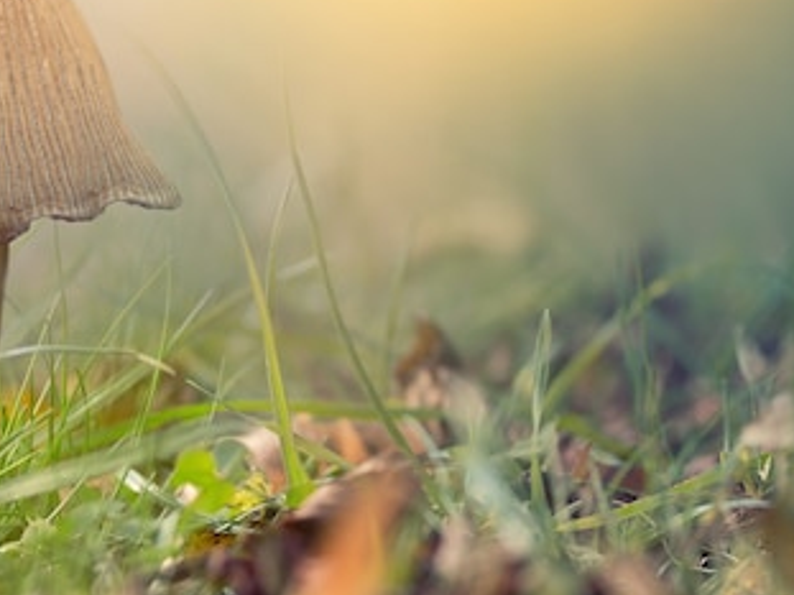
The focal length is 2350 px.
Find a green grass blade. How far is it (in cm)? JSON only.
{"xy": [264, 307], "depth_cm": 21.0}
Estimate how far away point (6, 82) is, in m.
0.233
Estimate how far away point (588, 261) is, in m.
0.344
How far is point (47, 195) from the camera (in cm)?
23.2
